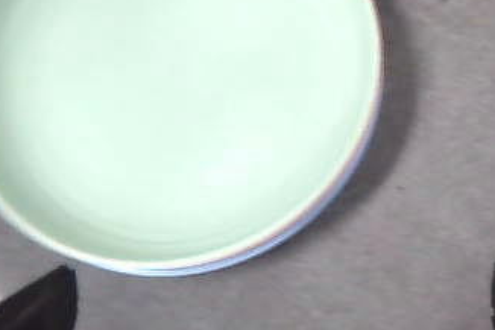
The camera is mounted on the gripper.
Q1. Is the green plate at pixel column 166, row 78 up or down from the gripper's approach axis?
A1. down

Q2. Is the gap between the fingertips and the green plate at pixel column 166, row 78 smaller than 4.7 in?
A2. no

